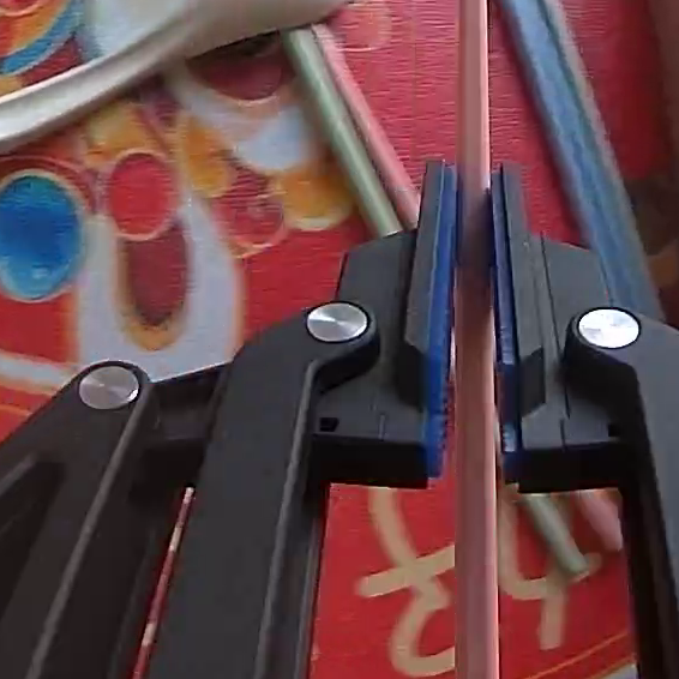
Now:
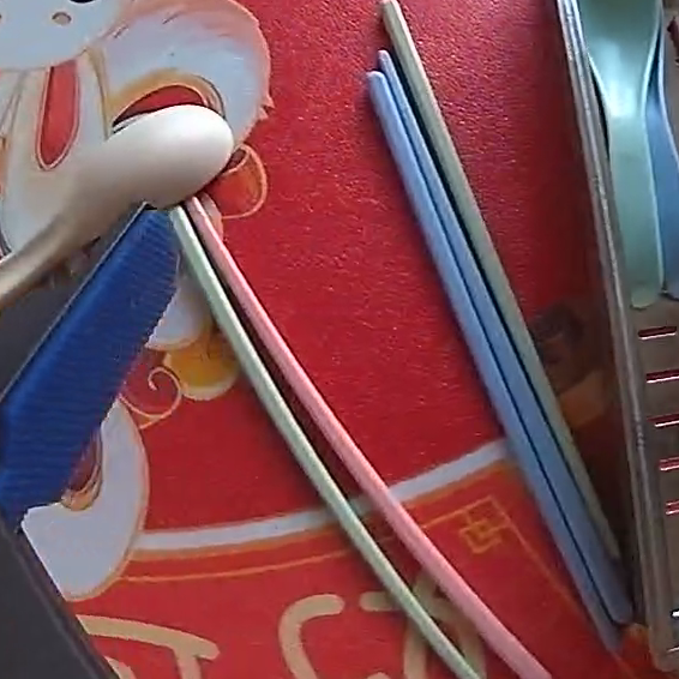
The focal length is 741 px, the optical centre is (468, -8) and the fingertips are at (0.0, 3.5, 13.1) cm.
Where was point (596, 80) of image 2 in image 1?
out of view
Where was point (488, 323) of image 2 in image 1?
[593, 181]
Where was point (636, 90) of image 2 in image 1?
out of view
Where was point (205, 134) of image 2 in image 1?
out of view
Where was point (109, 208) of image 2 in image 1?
[227, 24]
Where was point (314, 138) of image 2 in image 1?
out of view
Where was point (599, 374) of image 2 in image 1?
[678, 243]
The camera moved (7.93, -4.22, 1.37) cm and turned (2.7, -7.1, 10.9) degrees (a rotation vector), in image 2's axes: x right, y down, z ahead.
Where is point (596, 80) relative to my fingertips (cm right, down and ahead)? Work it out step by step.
Match in image 1: out of view, so can't triangulate
Estimated depth ~ 26.9 cm
Right of the camera = (x - centre x) * depth / focal length = (596 - 468) * 26.9 / 741 = 4.6 cm
Down from the camera = (y - centre y) * depth / focal length = (80 - (-8)) * 26.9 / 741 = 3.2 cm
From the fingertips = (right, down, depth) - fingertips = (4.6, 3.2, 26.9) - (0.0, 3.5, 13.1) = (4.6, -0.3, 13.8) cm
If I closed now, would that point be between the fingertips? no
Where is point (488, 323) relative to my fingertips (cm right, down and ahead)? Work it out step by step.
Match in image 1: (593, 181)
Lens distortion: significant, but it mostly cancels in the depth
Corrected for the turn = (593, 181) rotated by (-2.7, 7.1, -10.9) degrees = (731, 188)
Disparity in x = 731 - 488 = 243 px
Pixels from centre = 731 - 468 = 263 px
Depth = (focal length * move right - pixels from centre * move ahead) / disparity = (741 * 7.93 - 263 * 1.37) / 243 = (5876.13 - 360.31) / 243 = 5515.82 / 243 = 22.7 cm
Right of the camera ~ 0.7 cm
Down from the camera ~ 10.9 cm
From the fingertips = (right, down, depth) - fingertips = (0.7, 10.9, 22.7) - (0.0, 3.5, 13.1) = (0.7, 7.4, 9.6) cm
If I closed now, would that point be between the fingertips? no
